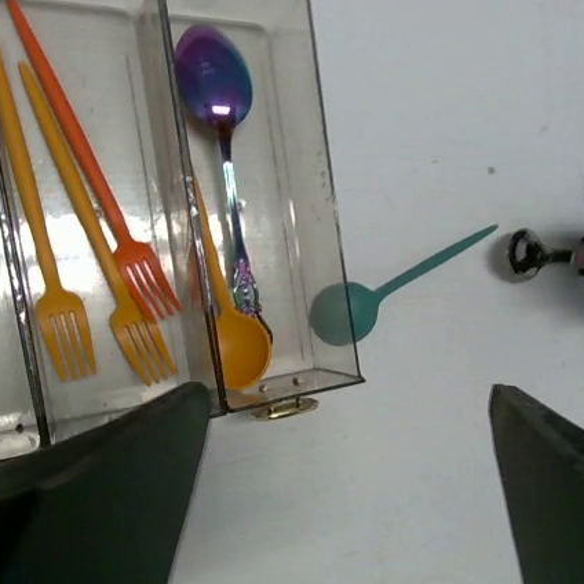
Question: If the gripper moves 10 in in the direction it points, is it still short of the teal spoon at x=329, y=322, or not?
Answer: no

Question: How far across, left or right, is the iridescent spoon at x=214, y=79 from the jaws in inches? Roughly is fine.
Answer: 3 in to the left

Question: Along the line the hand is pointing, how far ahead of the fingertips does the iridescent spoon at x=214, y=79 lie in inches? Roughly is fine.
Answer: 9 in

Question: Is the teal spoon at x=329, y=322 positioned to the left or right of the gripper in this frame?
Answer: left

